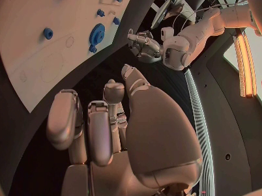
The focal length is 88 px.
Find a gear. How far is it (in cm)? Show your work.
Pixel: (98, 32)
Opposite edges: (89, 51), (102, 25)
Apparent size = sqrt((102 - 89)^2 + (51 - 25)^2) = 29 px
Physical size: about 8.0 cm
Depth = focal length * physical size / apparent size = 88 * 8.0 / 29 = 24.3 cm
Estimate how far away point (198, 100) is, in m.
1.794
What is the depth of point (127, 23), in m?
0.407
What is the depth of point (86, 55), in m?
0.261
